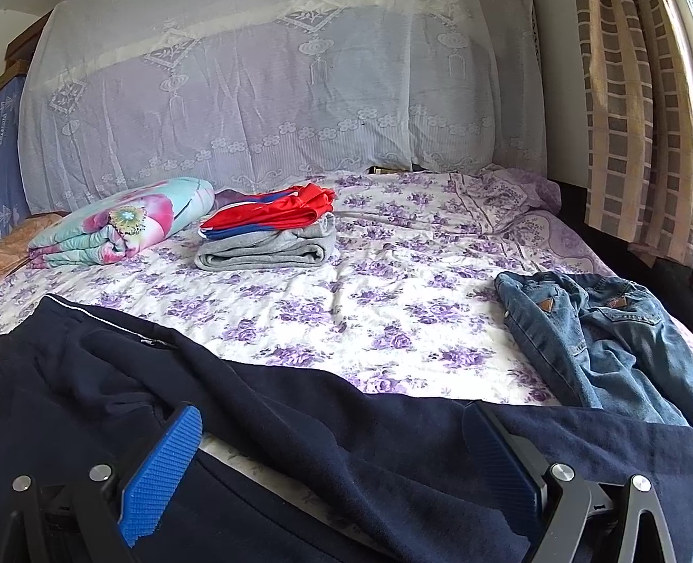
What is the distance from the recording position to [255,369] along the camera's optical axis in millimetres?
245

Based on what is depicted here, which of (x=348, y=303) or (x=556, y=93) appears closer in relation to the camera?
(x=348, y=303)

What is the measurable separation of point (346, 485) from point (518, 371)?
0.676ft

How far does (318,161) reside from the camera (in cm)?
85.9

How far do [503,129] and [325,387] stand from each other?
3.031 ft

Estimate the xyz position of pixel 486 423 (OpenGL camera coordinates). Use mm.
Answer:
(45, -43, -88)

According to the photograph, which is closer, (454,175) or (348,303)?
(348,303)

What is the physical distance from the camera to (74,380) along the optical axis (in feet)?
0.621

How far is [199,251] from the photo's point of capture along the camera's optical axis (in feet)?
1.694

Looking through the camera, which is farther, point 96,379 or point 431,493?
point 96,379

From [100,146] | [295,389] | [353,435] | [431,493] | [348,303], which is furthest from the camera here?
[100,146]

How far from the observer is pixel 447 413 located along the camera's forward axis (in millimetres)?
193

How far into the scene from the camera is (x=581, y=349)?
10.76 inches

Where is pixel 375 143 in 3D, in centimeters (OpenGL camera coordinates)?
(7.9, 37.2, -81.6)

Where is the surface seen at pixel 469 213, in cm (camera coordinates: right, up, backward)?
(30.2, 17.2, -75.0)

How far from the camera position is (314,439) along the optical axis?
16.2cm

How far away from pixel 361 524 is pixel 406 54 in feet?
3.185

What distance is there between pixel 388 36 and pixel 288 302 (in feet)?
2.640

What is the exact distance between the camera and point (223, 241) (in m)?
0.523

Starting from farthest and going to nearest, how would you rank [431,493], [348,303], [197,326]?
[348,303], [197,326], [431,493]

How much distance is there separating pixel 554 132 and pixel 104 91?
144.2 centimetres

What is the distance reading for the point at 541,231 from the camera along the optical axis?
666 mm

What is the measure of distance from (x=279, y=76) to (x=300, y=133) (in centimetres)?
19.5
